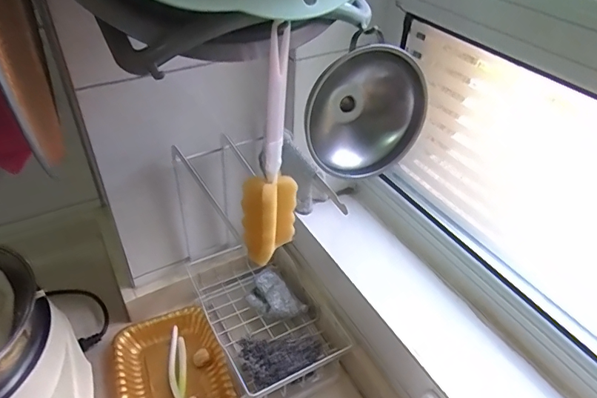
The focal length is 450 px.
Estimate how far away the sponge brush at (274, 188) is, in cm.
37.0
